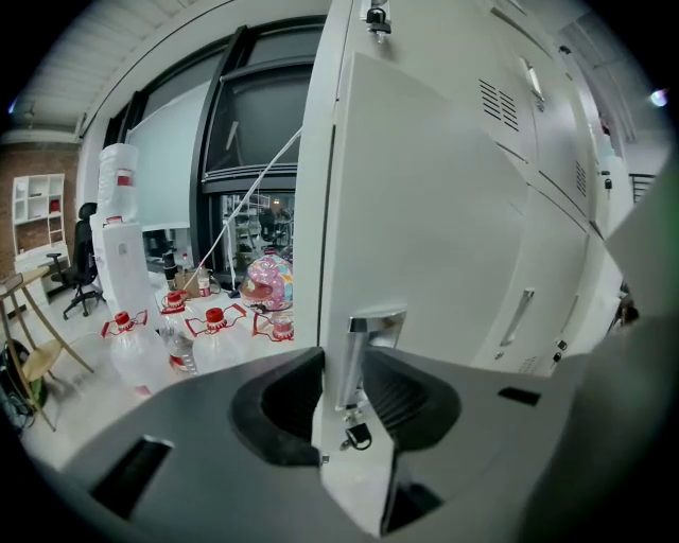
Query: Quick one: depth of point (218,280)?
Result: 94.0 cm
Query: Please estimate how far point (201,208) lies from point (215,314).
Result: 82.1 cm
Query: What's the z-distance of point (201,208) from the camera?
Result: 82.2 cm
